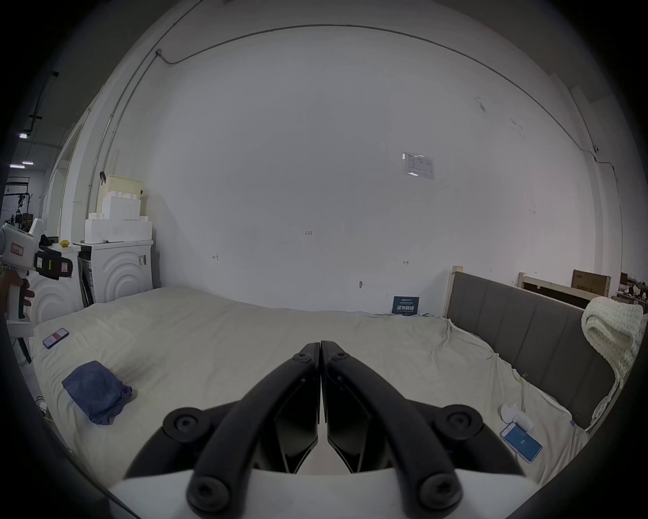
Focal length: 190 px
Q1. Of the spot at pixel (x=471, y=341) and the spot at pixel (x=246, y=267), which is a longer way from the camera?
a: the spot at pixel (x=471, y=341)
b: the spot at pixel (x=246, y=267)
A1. b

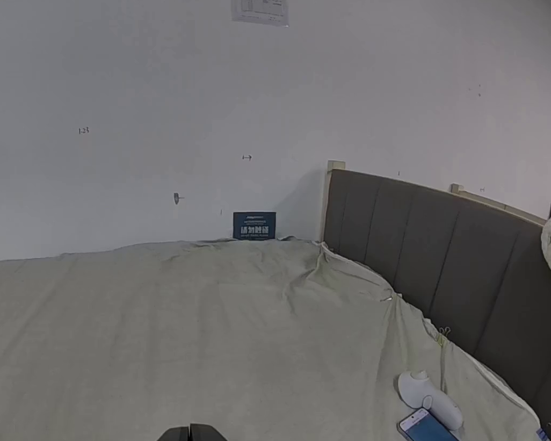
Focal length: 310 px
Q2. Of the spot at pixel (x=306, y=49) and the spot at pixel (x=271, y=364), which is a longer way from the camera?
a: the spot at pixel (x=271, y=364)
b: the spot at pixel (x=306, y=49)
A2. b

